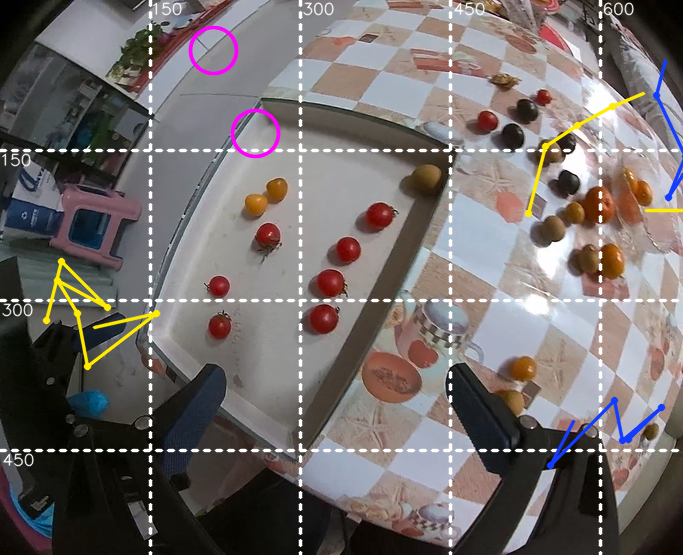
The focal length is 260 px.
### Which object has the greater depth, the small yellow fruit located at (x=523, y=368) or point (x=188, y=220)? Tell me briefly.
Point (x=188, y=220) is further.

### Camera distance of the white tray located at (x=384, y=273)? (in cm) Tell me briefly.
Around 21.4 centimeters.

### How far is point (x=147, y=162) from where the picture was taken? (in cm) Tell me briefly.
Its depth is about 109.0 centimeters.

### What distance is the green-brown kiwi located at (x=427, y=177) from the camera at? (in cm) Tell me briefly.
Around 19.1 centimeters.

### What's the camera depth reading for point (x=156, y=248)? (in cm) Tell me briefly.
Roughly 100.8 centimeters.

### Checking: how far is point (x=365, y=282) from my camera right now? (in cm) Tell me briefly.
I'd say 21.6 centimeters.

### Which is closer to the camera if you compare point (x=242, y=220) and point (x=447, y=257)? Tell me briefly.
Pretty sure it's point (x=447, y=257).

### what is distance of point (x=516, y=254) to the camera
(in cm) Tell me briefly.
19.2 centimeters or so.

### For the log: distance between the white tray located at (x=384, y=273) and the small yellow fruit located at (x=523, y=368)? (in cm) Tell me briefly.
Looks like 14.6 centimeters.

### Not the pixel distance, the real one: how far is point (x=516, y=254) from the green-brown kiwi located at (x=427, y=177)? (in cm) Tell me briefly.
Somewhere around 10.5 centimeters.

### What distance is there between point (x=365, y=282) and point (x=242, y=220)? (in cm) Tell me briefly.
Roughly 13.9 centimeters.

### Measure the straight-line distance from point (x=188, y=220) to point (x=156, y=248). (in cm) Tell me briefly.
Somewhere around 104.1 centimeters.

